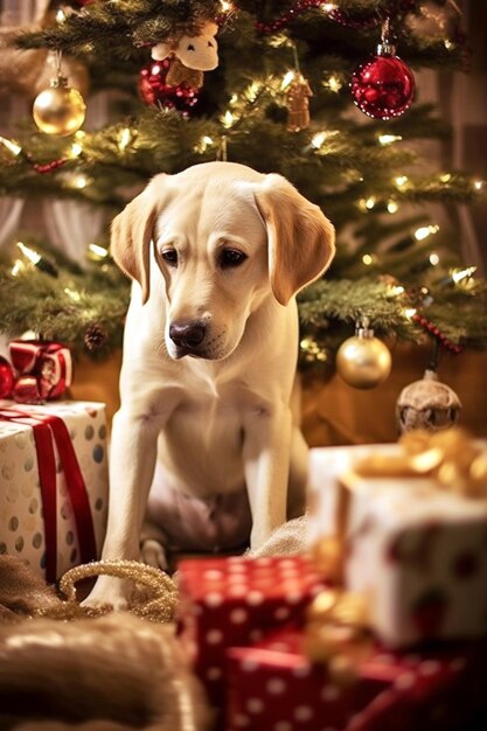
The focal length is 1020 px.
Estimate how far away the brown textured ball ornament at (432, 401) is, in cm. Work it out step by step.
Edges: (395, 406), (461, 406)
Actual span ≈ 15.7 cm
Span in pixels = 461 − 395 = 66 px
Distance from the camera = focal length × actual span / span in pixels = 1020 × 15.7 / 66 = 242.6 cm
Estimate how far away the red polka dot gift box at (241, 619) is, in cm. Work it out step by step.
Edges: (219, 557), (219, 718)
Actual span ≈ 16.7 cm
Span in pixels = 718 − 557 = 161 px
Distance from the camera = focal length × actual span / span in pixels = 1020 × 16.7 / 161 = 105.8 cm
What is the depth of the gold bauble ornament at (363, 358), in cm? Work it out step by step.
Edges: (346, 339), (379, 384)
Actual span ≈ 12.9 cm
Span in pixels = √((379 − 346)² + (384 − 339)²) = 56 px
Distance from the camera = focal length × actual span / span in pixels = 1020 × 12.9 / 56 = 235.0 cm
